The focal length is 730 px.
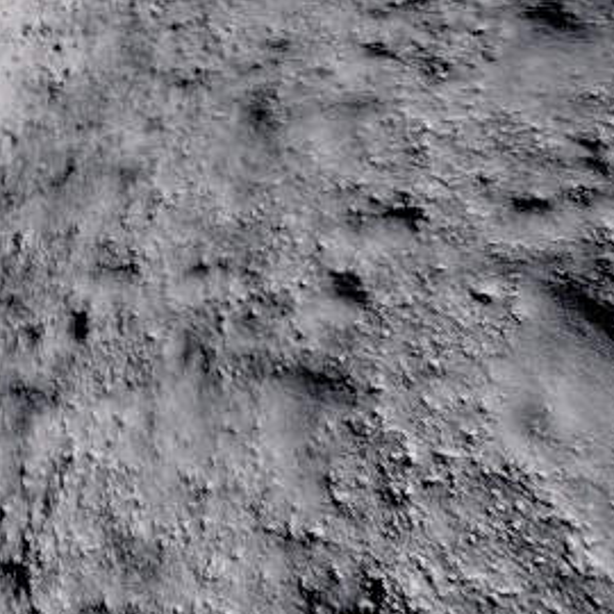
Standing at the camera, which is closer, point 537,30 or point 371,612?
point 371,612

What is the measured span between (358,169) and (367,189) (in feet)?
1.37

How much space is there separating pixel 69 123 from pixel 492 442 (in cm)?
1059

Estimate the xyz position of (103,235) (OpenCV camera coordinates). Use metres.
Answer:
(-3.21, -1.12, 11.10)

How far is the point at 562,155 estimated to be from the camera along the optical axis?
7.91 m

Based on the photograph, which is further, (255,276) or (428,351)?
(255,276)

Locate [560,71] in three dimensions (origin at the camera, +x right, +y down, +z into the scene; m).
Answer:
(2.78, -2.69, 8.56)

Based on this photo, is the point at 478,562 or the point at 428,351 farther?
the point at 428,351

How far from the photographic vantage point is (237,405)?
8.09 meters

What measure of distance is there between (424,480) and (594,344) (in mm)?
1788

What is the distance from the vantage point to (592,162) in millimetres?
7697

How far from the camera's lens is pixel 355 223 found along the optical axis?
876cm

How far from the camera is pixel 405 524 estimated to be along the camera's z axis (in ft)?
21.7

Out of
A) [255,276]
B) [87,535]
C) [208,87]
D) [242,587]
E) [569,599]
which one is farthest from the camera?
[208,87]

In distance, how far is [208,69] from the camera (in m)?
12.5

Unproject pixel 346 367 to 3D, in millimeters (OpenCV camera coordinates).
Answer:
(335, 545, 7724)

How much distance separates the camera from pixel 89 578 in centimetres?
772

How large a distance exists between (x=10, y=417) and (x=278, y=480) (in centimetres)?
435

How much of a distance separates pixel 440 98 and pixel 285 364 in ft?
12.8

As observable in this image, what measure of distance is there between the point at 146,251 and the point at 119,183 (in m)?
2.00

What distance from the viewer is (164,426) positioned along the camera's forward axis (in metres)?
8.41

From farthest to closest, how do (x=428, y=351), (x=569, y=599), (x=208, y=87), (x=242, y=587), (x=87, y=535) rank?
(x=208, y=87), (x=87, y=535), (x=428, y=351), (x=242, y=587), (x=569, y=599)

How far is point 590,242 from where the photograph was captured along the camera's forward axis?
23.8 ft
